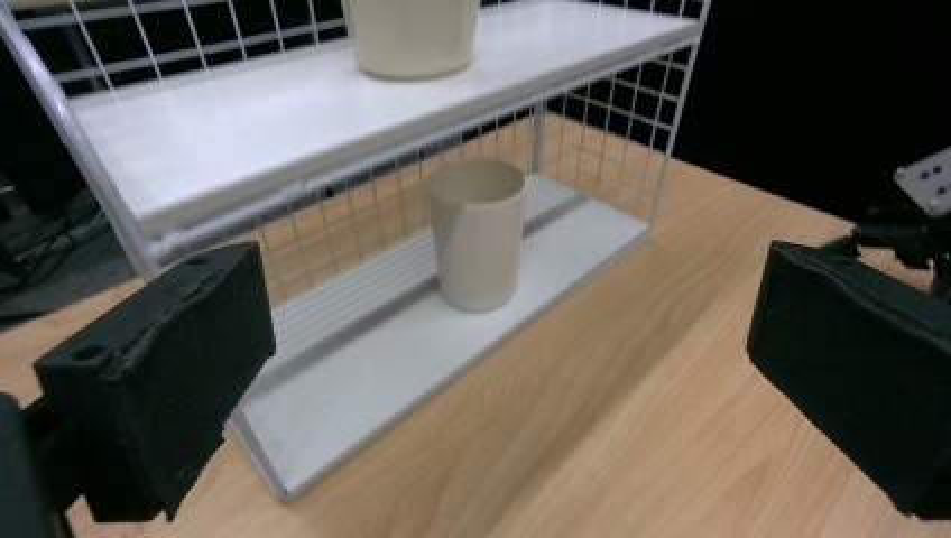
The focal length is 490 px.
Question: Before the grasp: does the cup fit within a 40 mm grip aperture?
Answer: no

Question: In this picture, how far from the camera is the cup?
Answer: That's 336 mm.

